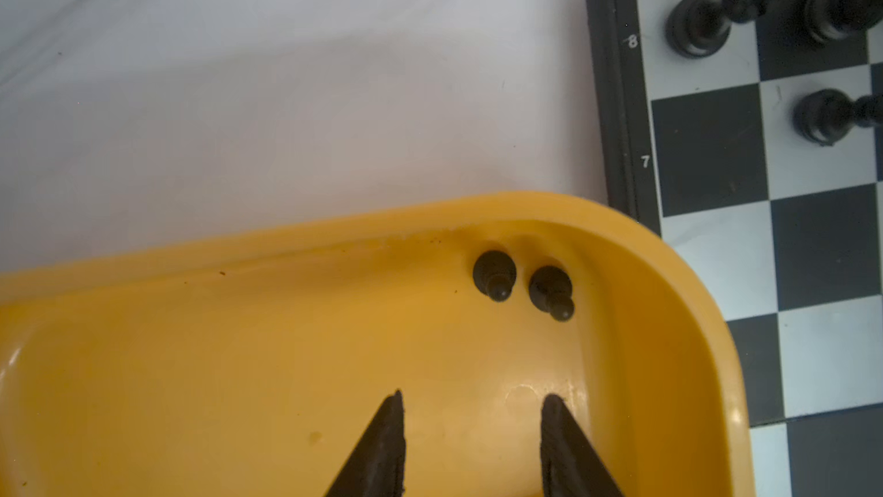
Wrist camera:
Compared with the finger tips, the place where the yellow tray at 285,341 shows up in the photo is higher.
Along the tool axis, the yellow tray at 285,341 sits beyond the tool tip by 0.05 m.
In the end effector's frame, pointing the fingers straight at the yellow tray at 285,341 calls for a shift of 0.07 m to the left and 0.02 m down.
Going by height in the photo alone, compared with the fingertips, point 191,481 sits lower.
